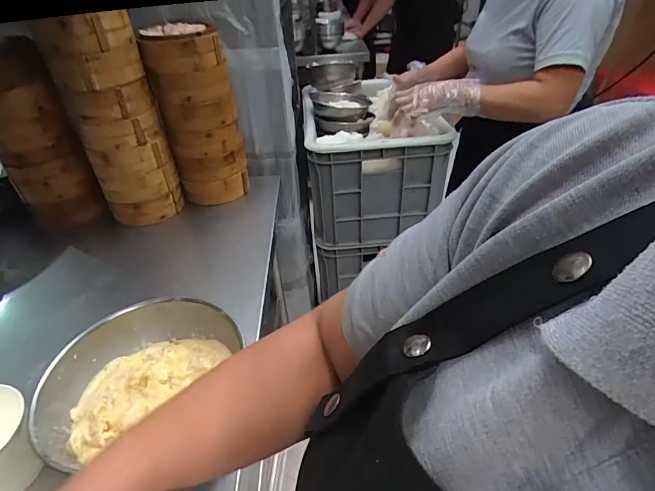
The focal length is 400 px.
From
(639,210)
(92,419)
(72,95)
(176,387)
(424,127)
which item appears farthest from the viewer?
(424,127)

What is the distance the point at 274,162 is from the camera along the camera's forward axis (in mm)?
999

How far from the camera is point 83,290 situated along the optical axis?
684 mm

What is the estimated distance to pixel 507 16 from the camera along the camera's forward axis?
2.989 feet

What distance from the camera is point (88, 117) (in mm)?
684

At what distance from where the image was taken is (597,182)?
0.16 m

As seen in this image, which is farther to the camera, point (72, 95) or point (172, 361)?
point (72, 95)

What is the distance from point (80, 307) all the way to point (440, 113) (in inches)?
33.49

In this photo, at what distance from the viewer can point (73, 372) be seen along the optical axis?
48.2 cm

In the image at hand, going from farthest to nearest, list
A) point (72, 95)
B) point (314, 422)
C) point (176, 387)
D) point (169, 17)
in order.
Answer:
point (169, 17) > point (72, 95) > point (176, 387) > point (314, 422)

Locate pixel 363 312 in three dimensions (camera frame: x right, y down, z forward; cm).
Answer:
(2.5, 4.6, 27.4)

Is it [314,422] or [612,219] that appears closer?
[612,219]

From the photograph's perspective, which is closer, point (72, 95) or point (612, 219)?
point (612, 219)

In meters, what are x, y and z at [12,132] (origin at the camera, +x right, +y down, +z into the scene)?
(-0.541, -0.194, 0.690)

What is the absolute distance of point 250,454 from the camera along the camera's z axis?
12.37 inches

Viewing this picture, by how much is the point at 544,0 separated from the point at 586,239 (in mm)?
901

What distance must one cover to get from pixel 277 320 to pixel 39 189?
620 mm

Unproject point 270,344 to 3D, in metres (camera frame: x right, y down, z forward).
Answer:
(-0.049, 0.084, 0.340)

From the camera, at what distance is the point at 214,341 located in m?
0.53

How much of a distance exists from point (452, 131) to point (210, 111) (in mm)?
600

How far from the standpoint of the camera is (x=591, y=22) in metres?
0.76

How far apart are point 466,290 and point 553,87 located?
32.15 inches

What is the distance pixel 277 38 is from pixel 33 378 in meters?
0.70
